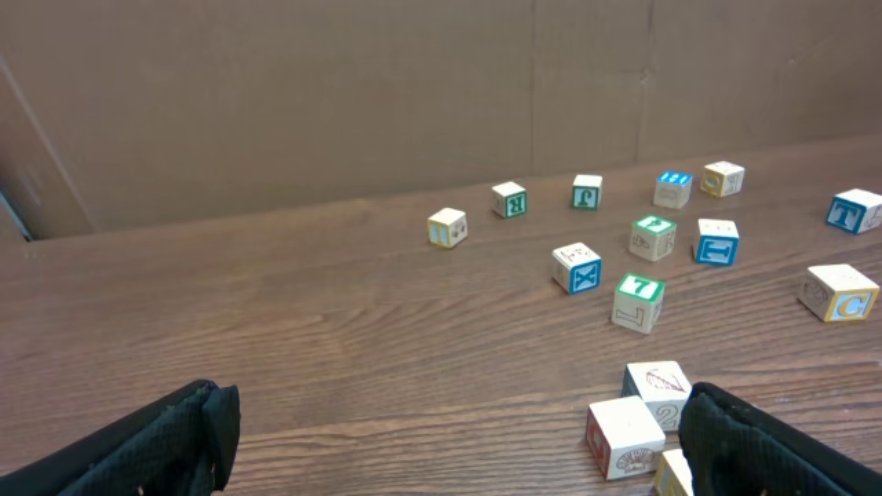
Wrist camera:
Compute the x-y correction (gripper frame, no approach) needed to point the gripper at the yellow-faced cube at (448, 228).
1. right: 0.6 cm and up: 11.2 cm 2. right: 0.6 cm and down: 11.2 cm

2. right: 0.6 cm and down: 11.2 cm

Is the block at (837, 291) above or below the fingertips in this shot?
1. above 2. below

1. above

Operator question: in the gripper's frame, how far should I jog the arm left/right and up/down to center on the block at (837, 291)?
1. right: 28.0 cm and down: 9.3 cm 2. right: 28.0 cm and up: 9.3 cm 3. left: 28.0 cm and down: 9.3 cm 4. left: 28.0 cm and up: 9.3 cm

1. right: 28.0 cm and down: 9.3 cm

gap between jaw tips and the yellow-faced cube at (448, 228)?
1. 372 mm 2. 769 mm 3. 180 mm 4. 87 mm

1. 372 mm

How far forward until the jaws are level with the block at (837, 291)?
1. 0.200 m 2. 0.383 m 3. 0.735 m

1. 0.200 m

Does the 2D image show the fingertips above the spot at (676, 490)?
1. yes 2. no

1. yes

